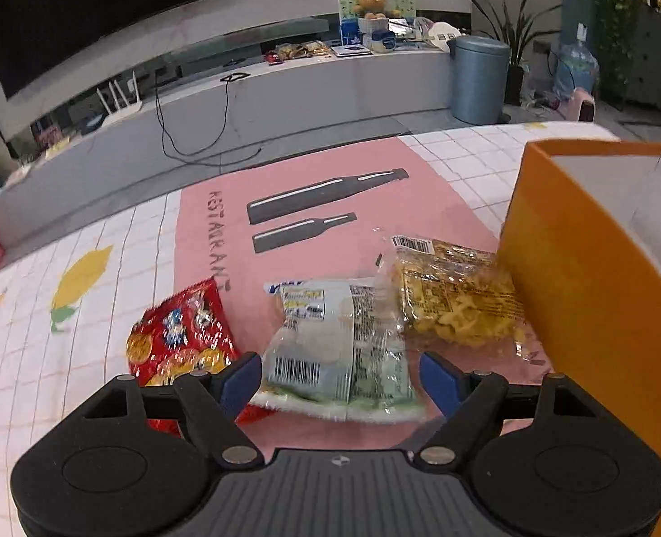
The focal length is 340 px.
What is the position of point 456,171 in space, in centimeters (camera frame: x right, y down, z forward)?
(13.6, -10.6, 34.0)

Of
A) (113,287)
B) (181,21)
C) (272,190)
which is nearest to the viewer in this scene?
(113,287)

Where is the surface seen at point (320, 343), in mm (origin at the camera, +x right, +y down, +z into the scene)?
(-5, 39, 171)

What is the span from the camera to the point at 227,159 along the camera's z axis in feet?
4.175

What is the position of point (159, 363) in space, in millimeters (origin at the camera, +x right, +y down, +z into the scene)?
(-110, 60, 191)

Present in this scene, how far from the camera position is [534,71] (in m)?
1.555

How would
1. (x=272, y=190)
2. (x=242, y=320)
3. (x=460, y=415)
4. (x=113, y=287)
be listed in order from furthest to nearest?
(x=272, y=190) > (x=113, y=287) > (x=242, y=320) > (x=460, y=415)

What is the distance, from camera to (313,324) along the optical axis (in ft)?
0.588

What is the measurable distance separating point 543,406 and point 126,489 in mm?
94

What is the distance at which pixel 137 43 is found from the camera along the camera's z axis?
3.361ft

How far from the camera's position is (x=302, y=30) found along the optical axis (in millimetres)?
1250

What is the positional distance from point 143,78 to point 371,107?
3.346 ft

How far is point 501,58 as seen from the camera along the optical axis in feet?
3.433

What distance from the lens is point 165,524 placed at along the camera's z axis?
0.039 m

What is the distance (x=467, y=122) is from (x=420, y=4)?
2.184 feet

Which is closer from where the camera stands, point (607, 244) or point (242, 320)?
point (607, 244)

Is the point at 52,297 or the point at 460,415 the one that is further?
the point at 52,297

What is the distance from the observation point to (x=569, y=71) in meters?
1.404

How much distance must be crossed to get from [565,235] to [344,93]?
1.301 metres

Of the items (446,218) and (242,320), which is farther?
(446,218)

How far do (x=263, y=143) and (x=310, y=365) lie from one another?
51.76 inches

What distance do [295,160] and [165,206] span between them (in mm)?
164

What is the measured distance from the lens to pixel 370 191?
32.7 cm
